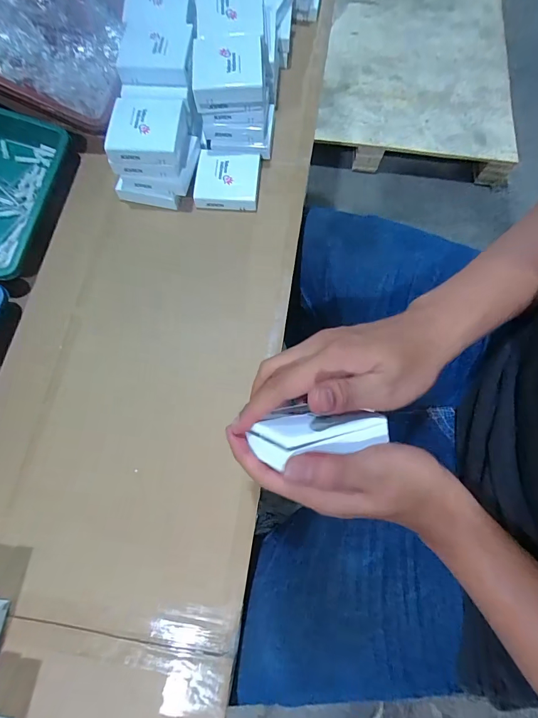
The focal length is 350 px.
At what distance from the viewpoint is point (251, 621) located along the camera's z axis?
38.7 cm

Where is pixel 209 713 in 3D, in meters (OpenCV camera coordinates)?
(-0.056, 0.338, 0.335)

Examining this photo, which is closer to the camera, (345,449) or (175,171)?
(345,449)

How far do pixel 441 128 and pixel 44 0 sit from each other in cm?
135.8

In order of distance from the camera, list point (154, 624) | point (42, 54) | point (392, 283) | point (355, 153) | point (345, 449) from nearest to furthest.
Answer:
point (345, 449), point (154, 624), point (392, 283), point (42, 54), point (355, 153)

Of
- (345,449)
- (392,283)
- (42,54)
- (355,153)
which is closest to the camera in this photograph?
(345,449)

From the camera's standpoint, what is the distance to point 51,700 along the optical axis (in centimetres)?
34.0

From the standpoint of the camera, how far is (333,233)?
1.649ft

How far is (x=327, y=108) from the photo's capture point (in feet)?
4.237

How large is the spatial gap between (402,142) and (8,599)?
5.367 feet

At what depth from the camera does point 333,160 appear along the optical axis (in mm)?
1366

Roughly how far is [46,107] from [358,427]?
578mm

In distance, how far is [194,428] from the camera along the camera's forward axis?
416 millimetres

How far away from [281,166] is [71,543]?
1.802ft

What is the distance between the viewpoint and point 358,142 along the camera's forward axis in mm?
1312

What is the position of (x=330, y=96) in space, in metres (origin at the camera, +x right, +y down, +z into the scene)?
(0.230, -0.986, 1.321)

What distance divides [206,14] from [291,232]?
0.941 feet

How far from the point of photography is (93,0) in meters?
0.513

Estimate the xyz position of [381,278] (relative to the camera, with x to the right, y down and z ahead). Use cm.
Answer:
(14.2, -10.1, 44.4)

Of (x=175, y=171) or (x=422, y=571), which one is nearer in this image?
(x=422, y=571)

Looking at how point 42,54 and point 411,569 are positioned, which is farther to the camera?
point 42,54

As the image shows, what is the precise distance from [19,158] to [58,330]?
25.7 cm

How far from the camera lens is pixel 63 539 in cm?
37.5
